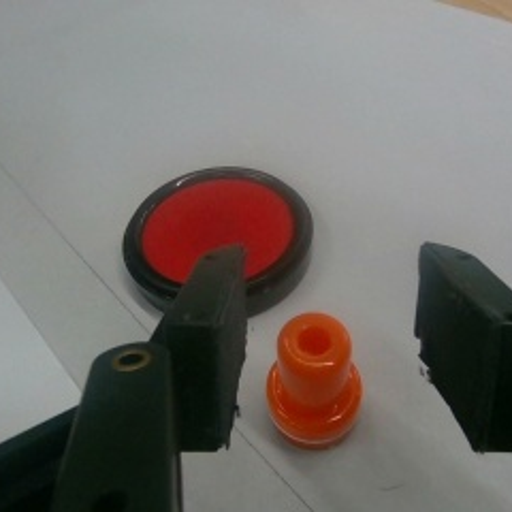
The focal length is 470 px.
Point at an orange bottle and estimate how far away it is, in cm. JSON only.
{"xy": [312, 378], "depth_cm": 10.9}
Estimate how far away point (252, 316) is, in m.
0.158
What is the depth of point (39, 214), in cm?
19.9
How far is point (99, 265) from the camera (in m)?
0.178
